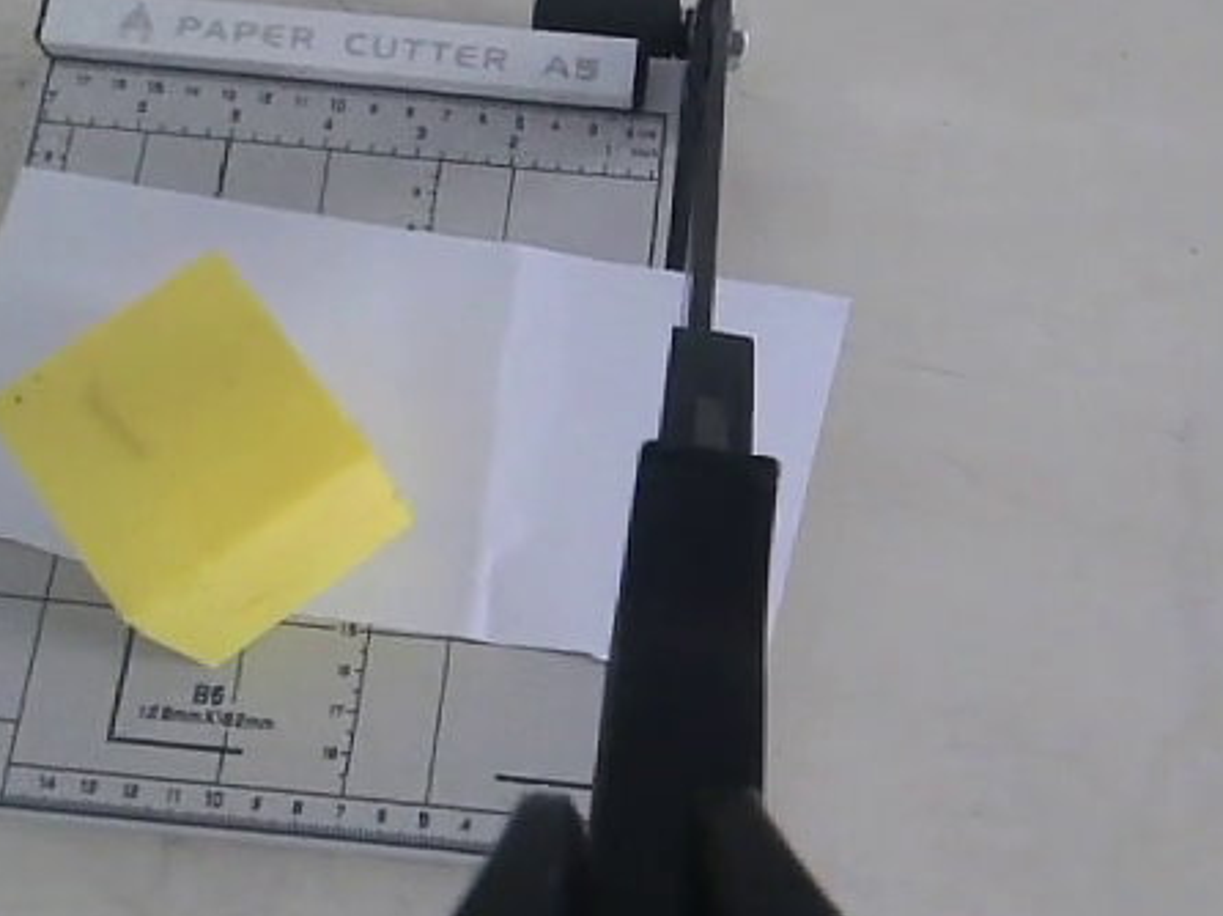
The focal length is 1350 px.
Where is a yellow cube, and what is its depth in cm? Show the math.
Position in the image: (187, 451)
Edge pixels: (103, 324), (298, 606)
Size in pixels = √((298 - 103)² + (606 - 324)²) = 343 px
Actual size ≈ 7.7 cm
Depth = focal length · actual size / size in pixels = 1350 · 7.7 / 343 = 30.3 cm
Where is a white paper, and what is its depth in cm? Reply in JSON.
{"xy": [500, 368], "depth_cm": 34.7}
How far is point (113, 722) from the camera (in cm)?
32.5
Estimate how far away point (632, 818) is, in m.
0.11
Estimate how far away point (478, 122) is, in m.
0.36
